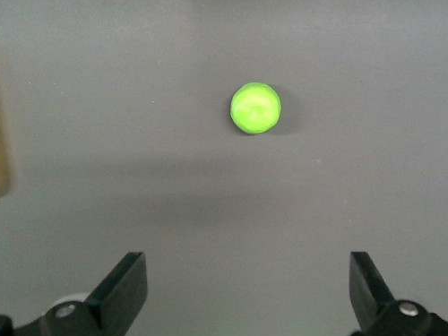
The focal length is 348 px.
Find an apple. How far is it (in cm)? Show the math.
Pixel: (257, 108)
Endpoints: (231, 119), (278, 96)
Size in the image = √((278 - 231)² + (119 - 96)²) = 52 px
Actual size ≈ 7.8 cm
Distance = focal length × actual size / size in the image = 348 × 7.8 / 52 = 52.2 cm
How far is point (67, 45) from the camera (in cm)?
56.1
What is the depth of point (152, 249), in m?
0.643
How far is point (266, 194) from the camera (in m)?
0.611
